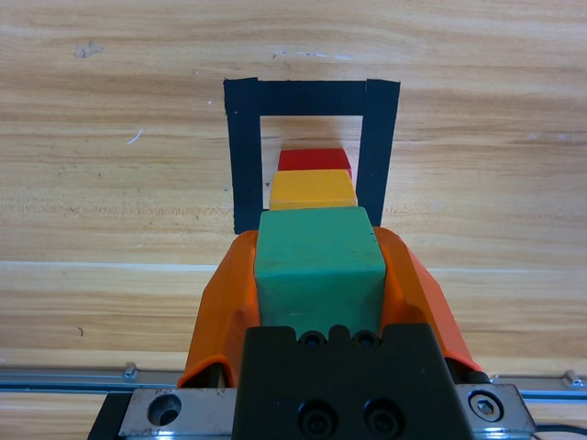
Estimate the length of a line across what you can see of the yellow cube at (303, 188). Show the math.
Actual size ≈ 3.6 cm
Edges: (271, 190), (352, 186)
Apparent size = √((352 - 271)² + (190 - 186)²) = 81 px
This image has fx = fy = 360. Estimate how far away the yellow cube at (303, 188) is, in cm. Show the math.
Depth = focal length × actual size / apparent size = 360 × 3.6 / 81 = 16.0 cm
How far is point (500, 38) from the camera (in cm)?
19.6
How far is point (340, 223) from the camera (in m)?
0.129
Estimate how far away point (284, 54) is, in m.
0.202
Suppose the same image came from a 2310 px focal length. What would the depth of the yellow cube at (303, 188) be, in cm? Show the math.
Depth = focal length × actual size / apparent size = 2310 × 3.6 / 81 = 102.7 cm
